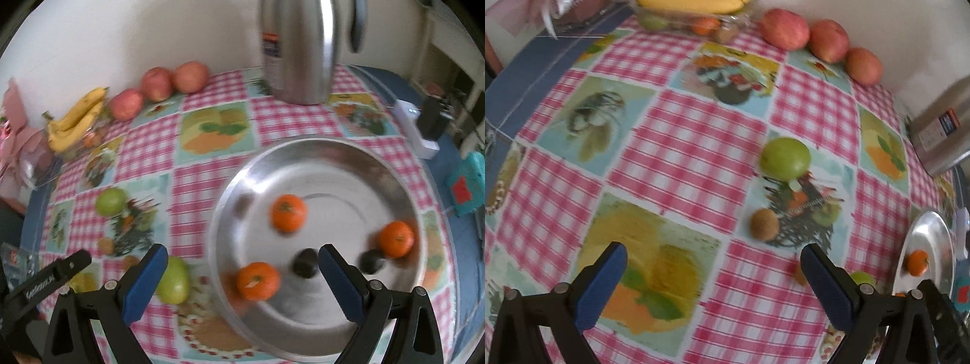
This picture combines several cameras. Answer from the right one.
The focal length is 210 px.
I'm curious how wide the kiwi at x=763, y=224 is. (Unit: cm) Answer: Around 2.5 cm across.
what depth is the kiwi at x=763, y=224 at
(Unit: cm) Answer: It's roughly 15.7 cm from the lens.
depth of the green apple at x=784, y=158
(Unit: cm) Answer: 16.6 cm from the camera.
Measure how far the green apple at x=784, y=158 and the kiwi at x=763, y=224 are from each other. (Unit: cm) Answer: My estimate is 5.8 cm.
